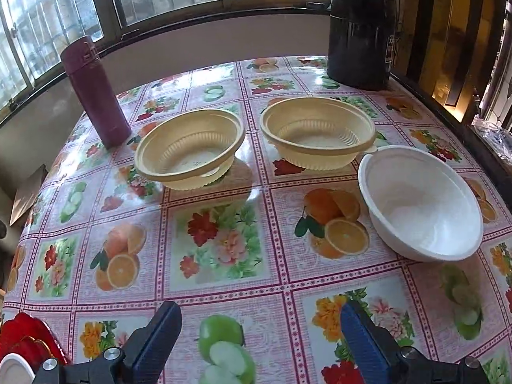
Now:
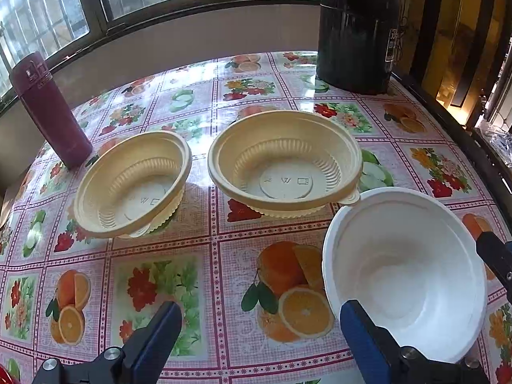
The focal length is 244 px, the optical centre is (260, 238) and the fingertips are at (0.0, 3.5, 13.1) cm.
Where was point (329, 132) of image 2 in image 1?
[347, 113]
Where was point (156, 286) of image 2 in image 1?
[216, 224]
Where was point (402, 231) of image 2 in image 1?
[410, 179]
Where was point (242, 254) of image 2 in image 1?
[290, 197]
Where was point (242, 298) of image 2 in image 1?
[295, 227]
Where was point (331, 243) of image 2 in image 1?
[361, 179]
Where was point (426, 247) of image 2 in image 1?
[430, 192]
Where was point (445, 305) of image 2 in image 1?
[450, 234]
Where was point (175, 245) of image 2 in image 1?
[231, 193]
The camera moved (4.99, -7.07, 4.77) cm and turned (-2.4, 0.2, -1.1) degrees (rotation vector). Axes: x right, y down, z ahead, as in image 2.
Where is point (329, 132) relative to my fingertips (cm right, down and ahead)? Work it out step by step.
Match in image 1: (347, 113)
Lens distortion: too large to triangulate
Depth by eye ≈ 23.4 cm
Right of the camera ≈ 7.3 cm
Down from the camera ≈ -11.2 cm
Offset = (right, down, depth) - fingertips = (7.3, -11.2, 23.4) - (0.0, 3.5, 13.1) = (7.3, -14.7, 10.3) cm
Between the fingers? no
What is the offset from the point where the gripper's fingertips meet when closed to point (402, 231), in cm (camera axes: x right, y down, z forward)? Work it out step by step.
Match in image 1: (410, 179)
Lens distortion: too large to triangulate
Depth by eye ≈ 19.4 cm
Right of the camera ≈ 12.9 cm
Down from the camera ≈ -0.6 cm
Offset = (right, down, depth) - fingertips = (12.9, -0.6, 19.4) - (0.0, 3.5, 13.1) = (12.9, -4.1, 6.3) cm
Between the fingers? no
